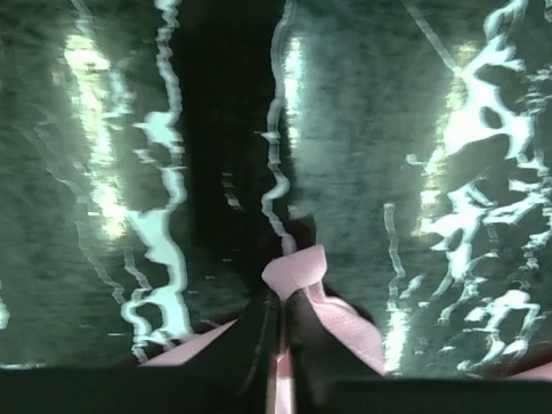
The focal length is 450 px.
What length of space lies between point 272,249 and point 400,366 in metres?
0.09

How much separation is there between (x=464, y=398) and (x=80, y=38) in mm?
106

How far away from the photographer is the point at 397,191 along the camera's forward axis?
13.6cm

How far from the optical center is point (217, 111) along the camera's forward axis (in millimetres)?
116

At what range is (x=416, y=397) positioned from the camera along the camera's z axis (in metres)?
0.03

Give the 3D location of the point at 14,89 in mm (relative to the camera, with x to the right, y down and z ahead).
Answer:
(-61, -27, 107)

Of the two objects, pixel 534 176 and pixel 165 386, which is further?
pixel 534 176

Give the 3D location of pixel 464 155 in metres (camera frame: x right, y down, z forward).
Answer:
(0.057, -0.015, 0.133)

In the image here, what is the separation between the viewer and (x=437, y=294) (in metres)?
0.16

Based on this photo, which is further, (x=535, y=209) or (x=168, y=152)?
(x=535, y=209)

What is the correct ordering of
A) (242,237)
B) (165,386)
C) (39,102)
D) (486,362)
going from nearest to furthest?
(165,386) < (39,102) < (242,237) < (486,362)

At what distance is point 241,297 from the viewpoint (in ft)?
0.49

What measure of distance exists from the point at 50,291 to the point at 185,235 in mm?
46

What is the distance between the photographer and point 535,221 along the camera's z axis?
15.1 cm

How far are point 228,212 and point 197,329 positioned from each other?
0.158 feet

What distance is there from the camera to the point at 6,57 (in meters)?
0.10

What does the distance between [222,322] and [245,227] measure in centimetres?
4.0

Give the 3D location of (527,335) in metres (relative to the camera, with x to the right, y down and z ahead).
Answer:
(0.108, 0.055, 0.182)

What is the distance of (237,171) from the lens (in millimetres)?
126

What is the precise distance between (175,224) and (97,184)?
24 millimetres

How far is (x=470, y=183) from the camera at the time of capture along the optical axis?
0.14 metres

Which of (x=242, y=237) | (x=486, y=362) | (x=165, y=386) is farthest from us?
(x=486, y=362)

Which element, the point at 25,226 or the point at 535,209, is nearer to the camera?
the point at 25,226
